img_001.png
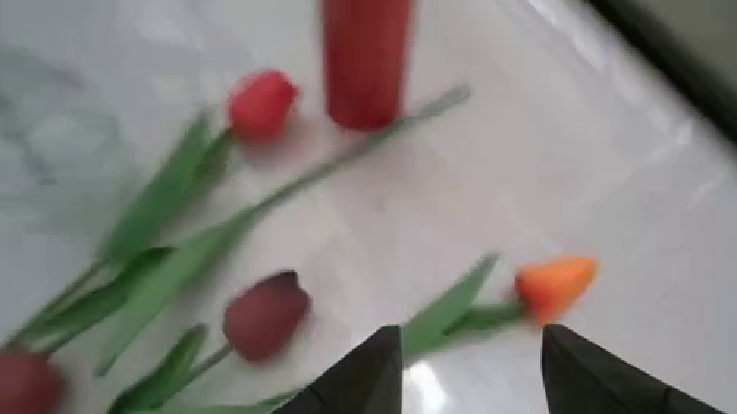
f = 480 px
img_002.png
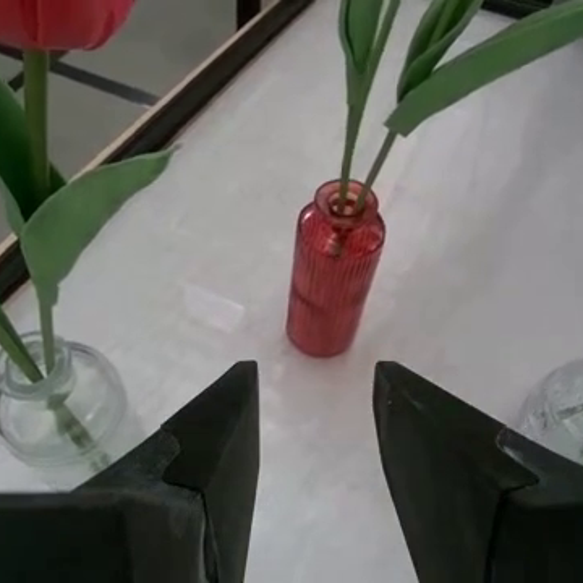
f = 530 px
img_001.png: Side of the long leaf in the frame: left.
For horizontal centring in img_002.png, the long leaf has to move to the left.
